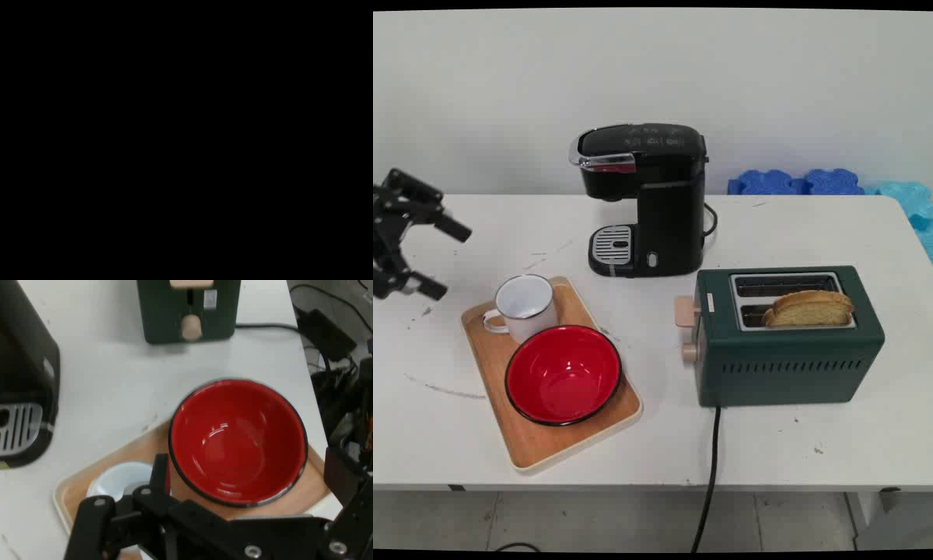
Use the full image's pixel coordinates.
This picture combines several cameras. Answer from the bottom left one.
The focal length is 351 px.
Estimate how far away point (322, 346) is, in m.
1.199
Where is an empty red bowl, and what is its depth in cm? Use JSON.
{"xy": [237, 440], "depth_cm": 45.1}
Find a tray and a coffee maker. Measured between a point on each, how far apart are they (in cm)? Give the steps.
Tray: at (72, 490), depth ≈ 43.3 cm
Coffee maker: at (27, 385), depth ≈ 44.4 cm
Difference across the image ≈ 14.3 cm
Depth difference = 44.4 − 43.3 = 1.1 cm
Straight-line distance = √(difference across the image² + depth difference²) = √(14.3² + 1.1²) = 14.3 cm
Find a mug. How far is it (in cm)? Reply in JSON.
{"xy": [118, 481], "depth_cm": 41.3}
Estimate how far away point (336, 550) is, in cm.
9.3
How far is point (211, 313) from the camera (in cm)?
47.3
